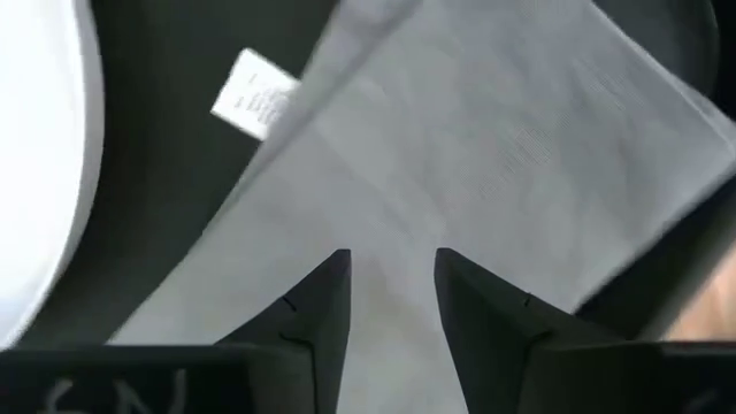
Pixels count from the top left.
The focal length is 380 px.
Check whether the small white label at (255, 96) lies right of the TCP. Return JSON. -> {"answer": false}
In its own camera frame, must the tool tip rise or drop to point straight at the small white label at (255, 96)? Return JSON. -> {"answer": "up"}
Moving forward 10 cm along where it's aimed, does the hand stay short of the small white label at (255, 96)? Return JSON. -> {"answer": false}
